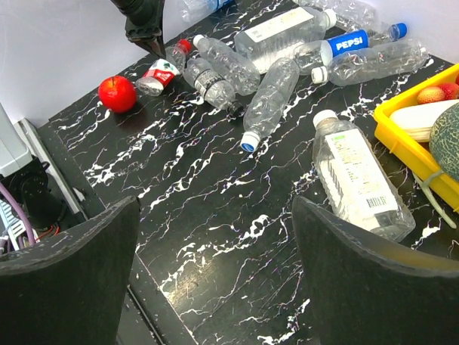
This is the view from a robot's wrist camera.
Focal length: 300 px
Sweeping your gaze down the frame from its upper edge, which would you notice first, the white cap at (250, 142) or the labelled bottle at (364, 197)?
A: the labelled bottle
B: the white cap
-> B
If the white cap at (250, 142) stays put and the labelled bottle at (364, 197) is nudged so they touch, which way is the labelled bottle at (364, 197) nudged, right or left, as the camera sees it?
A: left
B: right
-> A
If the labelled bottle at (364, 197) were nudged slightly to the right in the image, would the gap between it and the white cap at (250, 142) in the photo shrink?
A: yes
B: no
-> B
